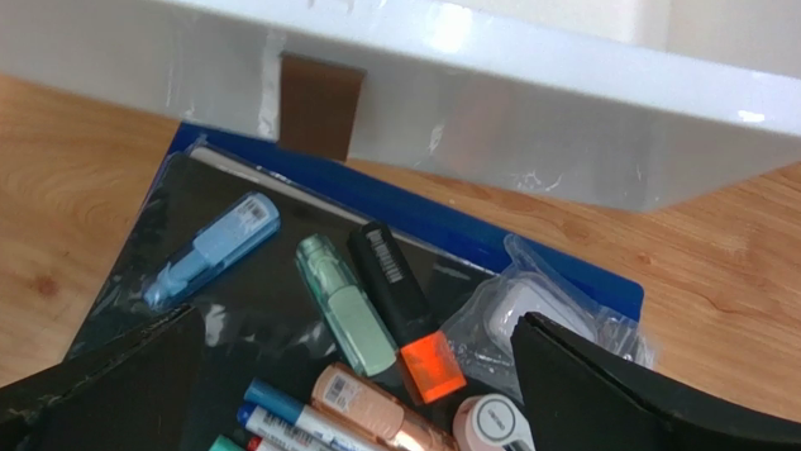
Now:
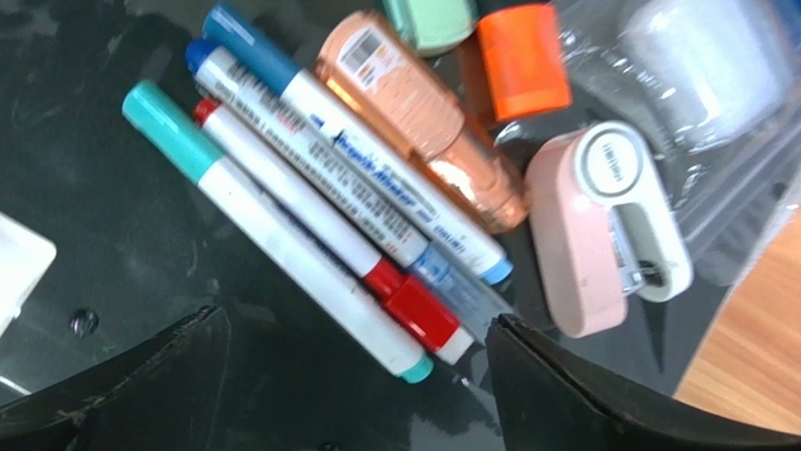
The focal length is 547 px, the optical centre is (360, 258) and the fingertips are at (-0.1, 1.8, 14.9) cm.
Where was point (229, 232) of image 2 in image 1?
out of view
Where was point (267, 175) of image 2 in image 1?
out of view
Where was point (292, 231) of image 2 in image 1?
out of view
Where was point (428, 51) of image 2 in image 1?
[374, 375]
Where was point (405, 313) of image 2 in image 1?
out of view
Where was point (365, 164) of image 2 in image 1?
out of view
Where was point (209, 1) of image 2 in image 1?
[247, 382]
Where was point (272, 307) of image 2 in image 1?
out of view
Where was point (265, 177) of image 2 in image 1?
out of view
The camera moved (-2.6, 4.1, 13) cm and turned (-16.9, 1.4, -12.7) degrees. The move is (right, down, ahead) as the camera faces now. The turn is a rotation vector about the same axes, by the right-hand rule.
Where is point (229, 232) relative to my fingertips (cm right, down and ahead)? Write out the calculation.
Match in image 1: out of view, so can't triangulate
Estimated depth ≈ 17.4 cm
Right of the camera = (x − centre x) × depth / focal length = (229 − 360) × 17.4 / 547 = -4.2 cm
Down from the camera = (y − centre y) × depth / focal length = (232 − 258) × 17.4 / 547 = -0.8 cm
From the fingertips = (right, down, depth) − fingertips = (-4.2, -0.8, 17.4) − (-0.1, 1.8, 14.9) = (-4.1, -2.6, 2.5) cm
Would closing now pinch that exact spot? no
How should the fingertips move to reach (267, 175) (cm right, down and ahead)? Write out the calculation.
Match in image 1: out of view, so can't triangulate
Estimated depth ≈ 16.6 cm
Right of the camera = (x − centre x) × depth / focal length = (267 − 360) × 16.6 / 547 = -2.8 cm
Down from the camera = (y − centre y) × depth / focal length = (175 − 258) × 16.6 / 547 = -2.5 cm
From the fingertips = (right, down, depth) − fingertips = (-2.8, -2.5, 16.6) − (-0.1, 1.8, 14.9) = (-2.7, -4.3, 1.7) cm
Would closing now pinch that exact spot? no
